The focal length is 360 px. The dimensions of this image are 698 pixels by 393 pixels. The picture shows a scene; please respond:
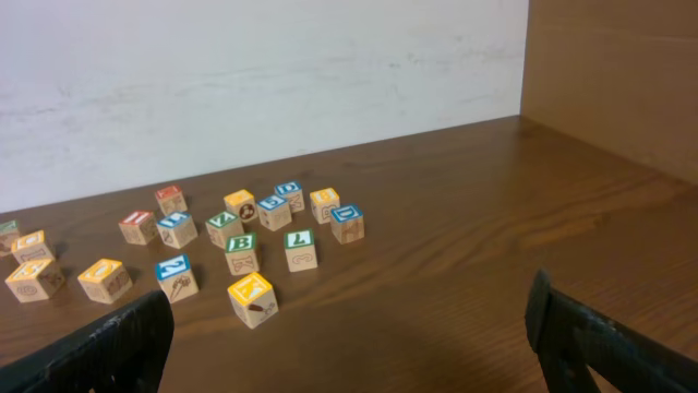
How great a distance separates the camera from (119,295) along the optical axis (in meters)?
0.352

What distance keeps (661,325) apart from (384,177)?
345mm

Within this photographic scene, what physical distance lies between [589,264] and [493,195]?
14.7cm

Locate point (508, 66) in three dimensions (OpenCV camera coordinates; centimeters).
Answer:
(31.8, -25.0, 68.4)

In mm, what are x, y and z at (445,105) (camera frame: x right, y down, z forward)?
(192, -171, 677)

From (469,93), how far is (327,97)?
283 millimetres

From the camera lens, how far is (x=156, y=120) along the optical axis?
53.7 cm

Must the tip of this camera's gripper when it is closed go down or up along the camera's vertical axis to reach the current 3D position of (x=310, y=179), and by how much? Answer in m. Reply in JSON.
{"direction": "up", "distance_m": 0.059}

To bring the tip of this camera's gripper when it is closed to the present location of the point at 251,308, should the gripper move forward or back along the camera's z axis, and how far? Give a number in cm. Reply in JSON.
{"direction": "forward", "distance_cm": 20.3}

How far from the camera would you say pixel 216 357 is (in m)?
0.285

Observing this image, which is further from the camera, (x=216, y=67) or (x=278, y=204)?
(x=216, y=67)

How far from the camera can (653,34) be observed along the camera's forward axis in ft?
1.557

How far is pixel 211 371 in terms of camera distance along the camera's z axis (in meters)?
0.274

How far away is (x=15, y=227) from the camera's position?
1.443 feet

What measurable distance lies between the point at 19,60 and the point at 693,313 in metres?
0.778

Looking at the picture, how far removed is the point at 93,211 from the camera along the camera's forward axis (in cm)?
51.7

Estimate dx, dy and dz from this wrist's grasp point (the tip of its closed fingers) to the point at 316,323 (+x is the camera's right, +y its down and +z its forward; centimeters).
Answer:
(-2.5, 7.7, 21.2)

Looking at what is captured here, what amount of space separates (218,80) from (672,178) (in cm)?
65.4

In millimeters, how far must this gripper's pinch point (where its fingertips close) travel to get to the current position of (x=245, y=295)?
229

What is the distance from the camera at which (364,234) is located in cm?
41.5

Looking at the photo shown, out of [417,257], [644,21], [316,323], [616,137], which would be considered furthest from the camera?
[616,137]

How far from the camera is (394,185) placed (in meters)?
0.511

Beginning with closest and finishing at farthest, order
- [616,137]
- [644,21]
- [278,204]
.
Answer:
[278,204]
[644,21]
[616,137]

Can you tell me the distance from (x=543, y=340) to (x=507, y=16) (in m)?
0.705

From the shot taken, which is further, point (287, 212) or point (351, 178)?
point (351, 178)

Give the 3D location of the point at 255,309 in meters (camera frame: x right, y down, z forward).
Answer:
(-0.077, 0.098, 0.302)
